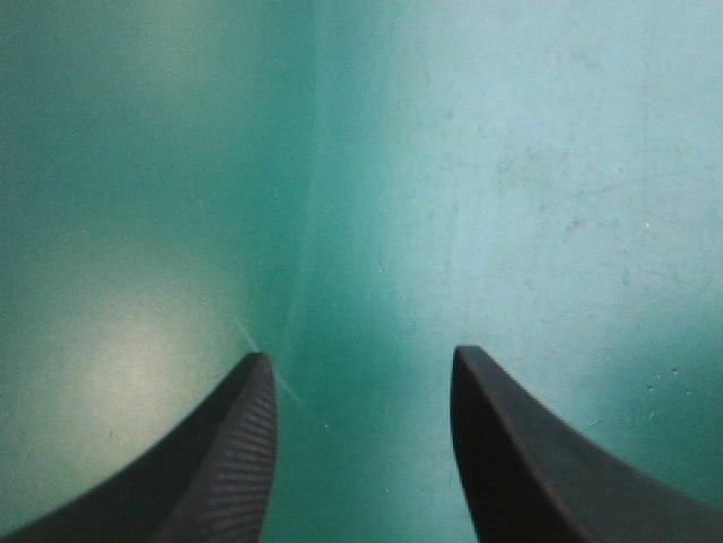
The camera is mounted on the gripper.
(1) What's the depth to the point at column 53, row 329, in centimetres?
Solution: 25.9 centimetres
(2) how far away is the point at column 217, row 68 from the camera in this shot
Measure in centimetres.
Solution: 27.2 centimetres
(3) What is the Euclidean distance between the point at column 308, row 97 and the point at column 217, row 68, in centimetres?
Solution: 4.7 centimetres
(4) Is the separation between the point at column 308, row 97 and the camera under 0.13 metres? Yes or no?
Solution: no
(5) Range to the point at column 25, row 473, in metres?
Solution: 0.252 metres
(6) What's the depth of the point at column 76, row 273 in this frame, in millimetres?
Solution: 262 millimetres
